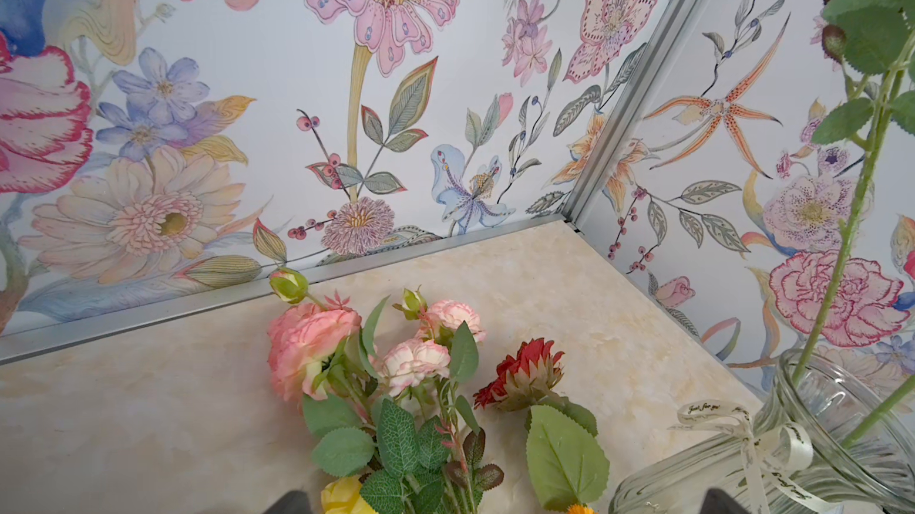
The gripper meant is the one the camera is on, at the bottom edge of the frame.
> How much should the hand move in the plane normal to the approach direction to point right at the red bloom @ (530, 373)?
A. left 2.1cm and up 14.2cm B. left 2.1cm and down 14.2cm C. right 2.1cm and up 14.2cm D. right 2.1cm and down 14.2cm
D
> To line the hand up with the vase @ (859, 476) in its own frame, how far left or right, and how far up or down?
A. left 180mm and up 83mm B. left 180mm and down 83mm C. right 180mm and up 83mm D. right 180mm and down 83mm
D
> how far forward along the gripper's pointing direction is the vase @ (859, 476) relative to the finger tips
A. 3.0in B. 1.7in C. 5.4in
A
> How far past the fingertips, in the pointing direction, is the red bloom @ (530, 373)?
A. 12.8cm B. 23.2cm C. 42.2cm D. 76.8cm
B
